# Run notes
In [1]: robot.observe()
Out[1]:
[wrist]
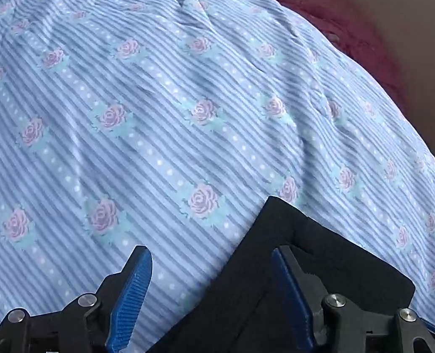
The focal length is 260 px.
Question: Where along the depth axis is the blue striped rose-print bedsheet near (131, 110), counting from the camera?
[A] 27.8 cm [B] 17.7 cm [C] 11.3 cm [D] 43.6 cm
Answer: B

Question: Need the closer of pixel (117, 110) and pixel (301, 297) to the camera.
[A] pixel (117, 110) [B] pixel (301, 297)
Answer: B

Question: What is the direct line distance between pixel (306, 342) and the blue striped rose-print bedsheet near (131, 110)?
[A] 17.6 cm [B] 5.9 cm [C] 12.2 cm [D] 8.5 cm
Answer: A

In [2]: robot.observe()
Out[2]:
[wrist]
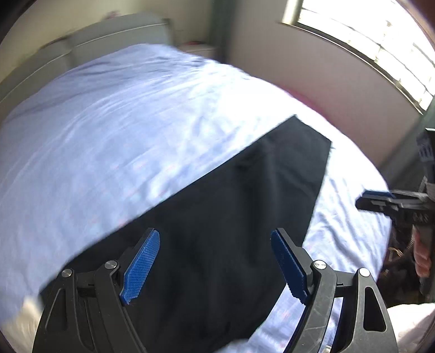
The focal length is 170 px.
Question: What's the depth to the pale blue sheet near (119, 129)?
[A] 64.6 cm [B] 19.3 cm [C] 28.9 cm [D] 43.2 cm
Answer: D

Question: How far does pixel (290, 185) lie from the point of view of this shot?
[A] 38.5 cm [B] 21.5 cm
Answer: A

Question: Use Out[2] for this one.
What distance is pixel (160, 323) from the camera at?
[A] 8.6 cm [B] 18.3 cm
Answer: B

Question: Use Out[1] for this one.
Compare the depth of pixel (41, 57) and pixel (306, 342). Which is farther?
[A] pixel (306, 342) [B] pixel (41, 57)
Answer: B

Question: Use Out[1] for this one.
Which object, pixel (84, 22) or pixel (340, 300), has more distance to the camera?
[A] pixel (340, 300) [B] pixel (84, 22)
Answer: B

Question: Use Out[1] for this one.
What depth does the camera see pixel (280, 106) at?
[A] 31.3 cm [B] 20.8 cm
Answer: B

